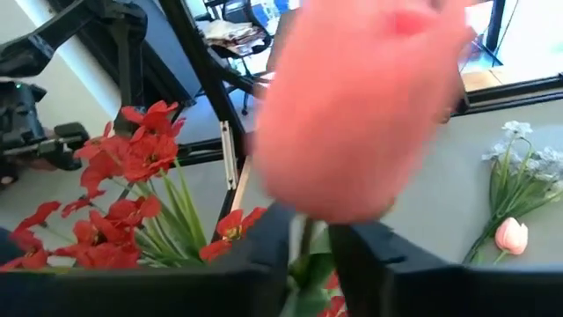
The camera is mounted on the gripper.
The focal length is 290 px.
**Question:** The surface at (x=409, y=209) from the surface at (x=542, y=99), distance? Answer in a sentence.
**Answer:** They're about 372 millimetres apart.

**Question:** Can you tell how far the surface at (x=90, y=102) is from the camera? Tell me briefly.
**Answer:** About 2662 millimetres from the camera.

**Question:** Estimate the true distance between the surface at (x=54, y=105) and the surface at (x=254, y=244). Answer in a sentence.
**Answer:** I'd say 3423 millimetres.

**Question:** Where along the depth axis is the surface at (x=54, y=105), counting from the camera? Tell me briefly.
**Answer:** Somewhere near 2658 millimetres.

